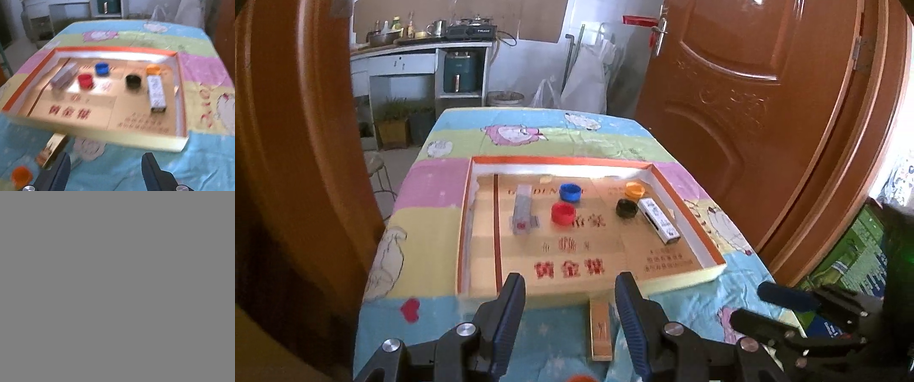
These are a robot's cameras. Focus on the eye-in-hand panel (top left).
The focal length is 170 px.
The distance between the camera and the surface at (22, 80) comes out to 364 mm.
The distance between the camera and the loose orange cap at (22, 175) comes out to 189 mm.
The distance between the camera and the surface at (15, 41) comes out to 2462 mm.
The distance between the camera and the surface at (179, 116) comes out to 255 mm.
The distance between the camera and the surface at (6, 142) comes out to 238 mm.
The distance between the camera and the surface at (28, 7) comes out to 1664 mm.
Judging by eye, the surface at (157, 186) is 78 mm from the camera.
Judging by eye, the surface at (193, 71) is 363 mm from the camera.
